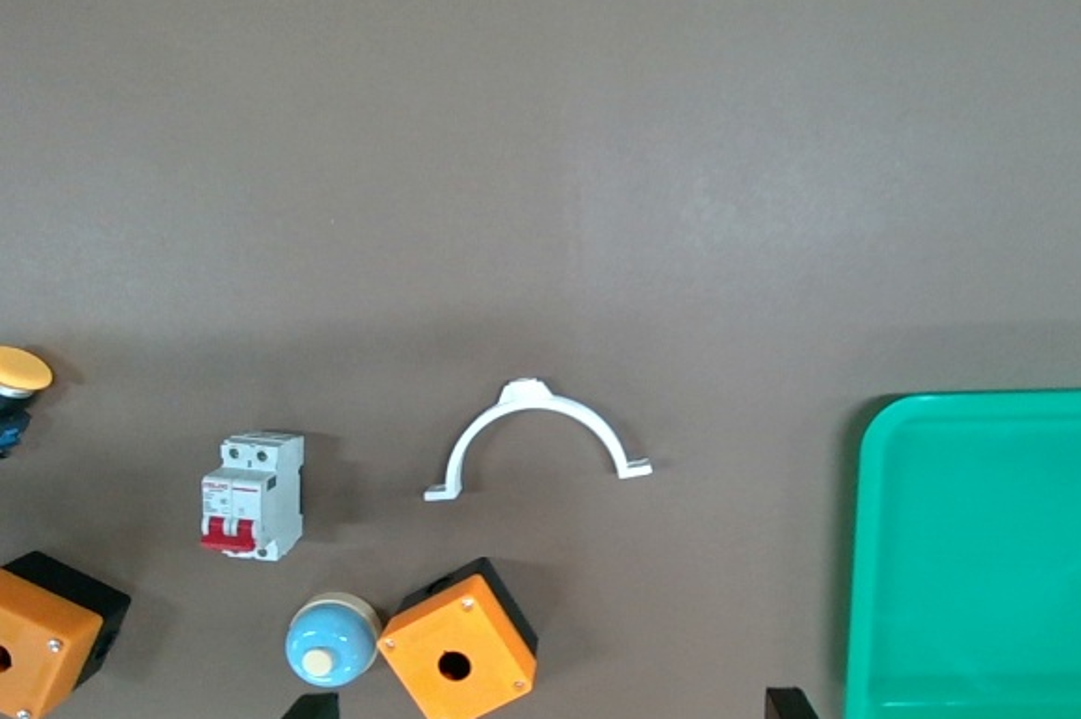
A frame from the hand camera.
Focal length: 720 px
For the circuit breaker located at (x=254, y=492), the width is 60 mm.
